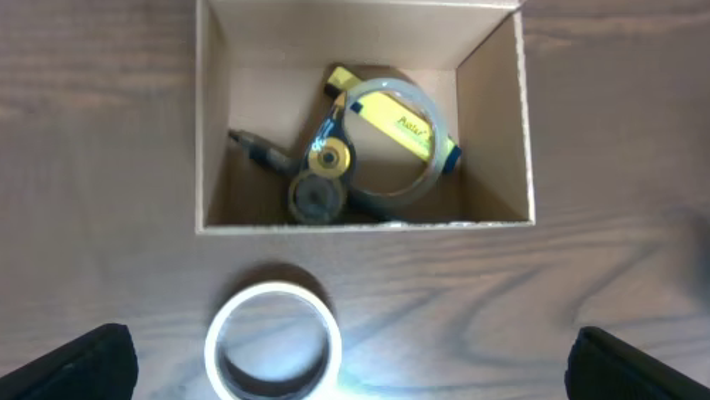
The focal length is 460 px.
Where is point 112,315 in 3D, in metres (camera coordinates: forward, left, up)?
(0.321, 0.170, -0.081)

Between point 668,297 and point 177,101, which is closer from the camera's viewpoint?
point 177,101

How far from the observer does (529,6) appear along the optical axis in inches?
15.45

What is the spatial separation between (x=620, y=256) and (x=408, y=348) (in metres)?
0.194

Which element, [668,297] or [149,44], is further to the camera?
[668,297]

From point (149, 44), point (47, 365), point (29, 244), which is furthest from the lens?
point (149, 44)

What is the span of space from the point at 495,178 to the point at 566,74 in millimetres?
151

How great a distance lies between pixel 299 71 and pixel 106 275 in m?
0.205

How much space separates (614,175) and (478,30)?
0.185 meters

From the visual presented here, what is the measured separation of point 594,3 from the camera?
40.2cm

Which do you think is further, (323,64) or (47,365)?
(323,64)

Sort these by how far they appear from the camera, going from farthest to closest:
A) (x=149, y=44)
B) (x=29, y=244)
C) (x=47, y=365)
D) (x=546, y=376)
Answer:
1. (x=546, y=376)
2. (x=149, y=44)
3. (x=29, y=244)
4. (x=47, y=365)

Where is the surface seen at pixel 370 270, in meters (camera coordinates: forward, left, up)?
(0.352, -0.012, -0.053)

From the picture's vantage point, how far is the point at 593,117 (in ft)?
1.286

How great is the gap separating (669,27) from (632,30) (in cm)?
3.8

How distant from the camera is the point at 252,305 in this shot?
0.336 metres

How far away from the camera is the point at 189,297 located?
330mm

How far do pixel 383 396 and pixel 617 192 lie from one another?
0.255 metres

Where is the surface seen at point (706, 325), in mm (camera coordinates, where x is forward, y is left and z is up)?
(391, -296, -106)

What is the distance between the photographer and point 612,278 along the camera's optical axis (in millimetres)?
382

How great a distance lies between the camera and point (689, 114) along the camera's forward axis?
40.6 centimetres

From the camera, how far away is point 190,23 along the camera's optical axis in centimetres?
34.7

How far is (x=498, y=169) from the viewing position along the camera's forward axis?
306 mm
